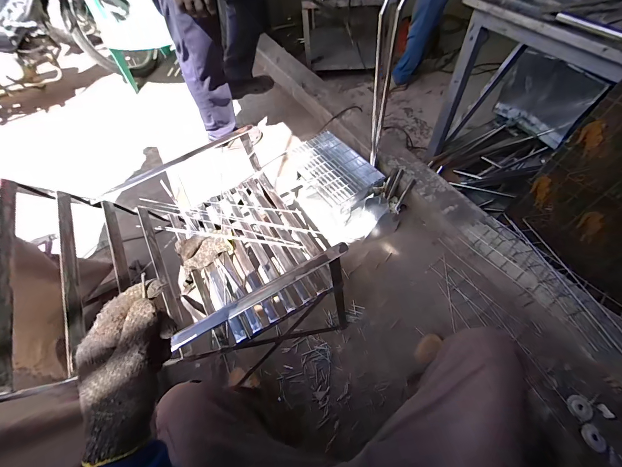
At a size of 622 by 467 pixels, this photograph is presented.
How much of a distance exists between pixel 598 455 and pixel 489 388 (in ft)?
2.140

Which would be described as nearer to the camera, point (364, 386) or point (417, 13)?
point (364, 386)

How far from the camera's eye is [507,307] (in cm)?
103.2

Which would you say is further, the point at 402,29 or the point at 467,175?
the point at 402,29

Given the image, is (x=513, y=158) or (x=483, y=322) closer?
(x=483, y=322)

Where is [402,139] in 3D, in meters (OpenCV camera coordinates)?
(0.599, -0.620, 1.937)

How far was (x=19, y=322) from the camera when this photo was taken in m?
0.904

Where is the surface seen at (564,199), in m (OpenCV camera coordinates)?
(0.838, -0.112, 0.975)

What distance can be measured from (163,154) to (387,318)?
4.747ft

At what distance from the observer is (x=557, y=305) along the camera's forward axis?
888 millimetres

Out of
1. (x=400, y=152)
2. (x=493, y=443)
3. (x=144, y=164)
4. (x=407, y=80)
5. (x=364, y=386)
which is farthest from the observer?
(x=407, y=80)

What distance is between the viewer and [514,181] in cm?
141.2

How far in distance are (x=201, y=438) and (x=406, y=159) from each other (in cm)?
122.9

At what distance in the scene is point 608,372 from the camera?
2.653 ft

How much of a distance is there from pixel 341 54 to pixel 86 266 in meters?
2.091

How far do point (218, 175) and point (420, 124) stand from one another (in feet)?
4.723

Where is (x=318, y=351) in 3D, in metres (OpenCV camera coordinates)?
(0.025, 0.386, 0.969)

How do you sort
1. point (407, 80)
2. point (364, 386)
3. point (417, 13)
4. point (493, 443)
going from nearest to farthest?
point (493, 443) < point (364, 386) < point (417, 13) < point (407, 80)

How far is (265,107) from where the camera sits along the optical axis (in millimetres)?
1798

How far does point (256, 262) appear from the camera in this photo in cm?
70.9

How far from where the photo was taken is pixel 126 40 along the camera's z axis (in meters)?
2.066

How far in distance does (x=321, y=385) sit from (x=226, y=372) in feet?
1.018

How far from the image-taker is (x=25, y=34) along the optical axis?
1756mm
